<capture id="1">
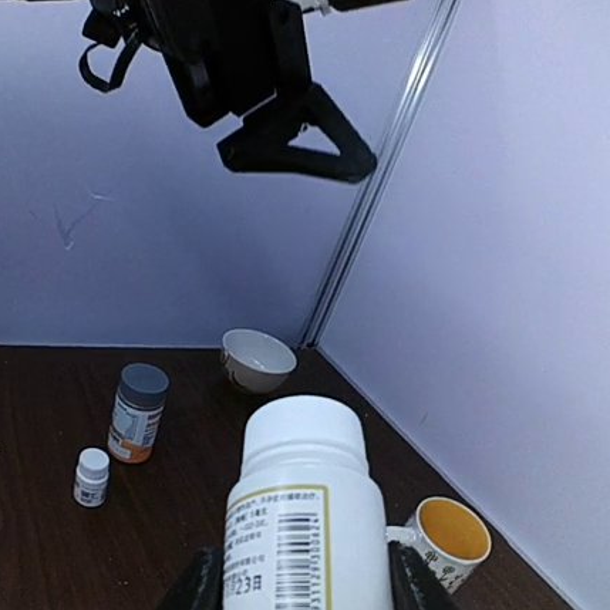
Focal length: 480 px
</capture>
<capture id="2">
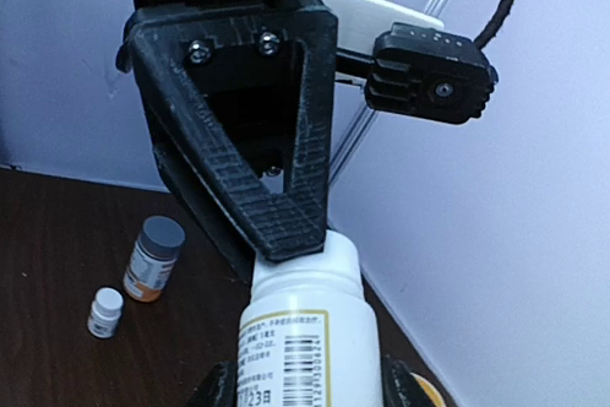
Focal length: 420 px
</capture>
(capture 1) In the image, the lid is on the left.
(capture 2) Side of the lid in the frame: left.
